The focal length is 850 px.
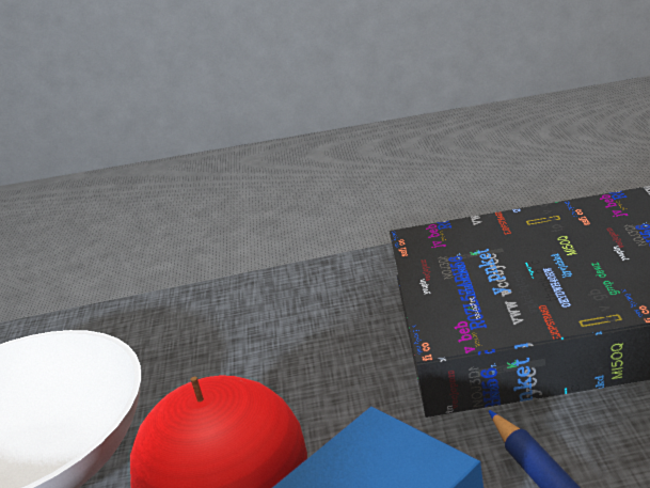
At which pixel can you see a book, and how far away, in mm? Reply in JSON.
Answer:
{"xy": [588, 295], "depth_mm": 396}

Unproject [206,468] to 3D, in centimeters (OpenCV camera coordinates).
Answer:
(-4.2, 8.0, 30.8)

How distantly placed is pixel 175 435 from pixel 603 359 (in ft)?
0.624

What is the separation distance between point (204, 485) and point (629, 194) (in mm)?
294

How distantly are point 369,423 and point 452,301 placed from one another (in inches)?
4.45

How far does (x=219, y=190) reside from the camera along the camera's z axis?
8.893ft

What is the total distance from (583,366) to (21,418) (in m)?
0.276

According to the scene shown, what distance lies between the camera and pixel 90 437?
41.6 cm

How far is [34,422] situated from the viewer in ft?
1.424

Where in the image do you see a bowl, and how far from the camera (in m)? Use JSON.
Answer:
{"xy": [28, 424], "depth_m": 0.434}

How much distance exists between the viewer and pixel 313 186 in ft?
8.573

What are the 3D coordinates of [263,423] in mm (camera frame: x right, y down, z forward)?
(-23, 67, 321)

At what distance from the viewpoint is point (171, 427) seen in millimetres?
318

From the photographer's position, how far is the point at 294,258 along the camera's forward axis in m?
2.235

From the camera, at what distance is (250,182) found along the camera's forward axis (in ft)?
8.946

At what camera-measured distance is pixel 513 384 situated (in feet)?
1.253
